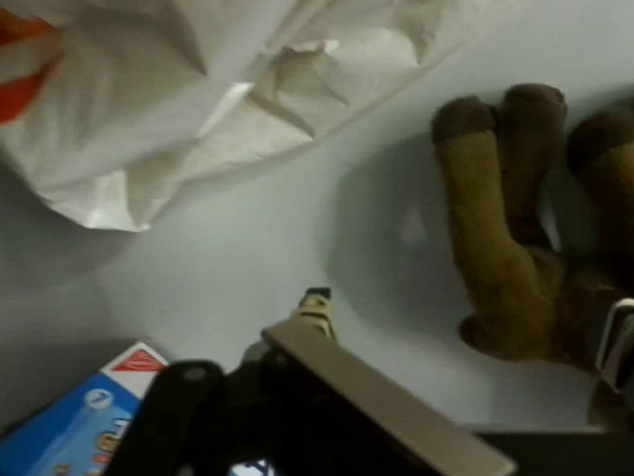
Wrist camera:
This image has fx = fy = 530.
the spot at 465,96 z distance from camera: 9.5 inches.
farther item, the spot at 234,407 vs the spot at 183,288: The spot at 183,288.
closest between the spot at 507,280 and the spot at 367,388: The spot at 367,388.
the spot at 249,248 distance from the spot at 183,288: 2.6 inches.
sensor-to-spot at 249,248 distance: 13.0 inches.
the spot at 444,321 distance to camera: 11.3 inches.
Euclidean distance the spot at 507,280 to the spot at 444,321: 3.1 inches.
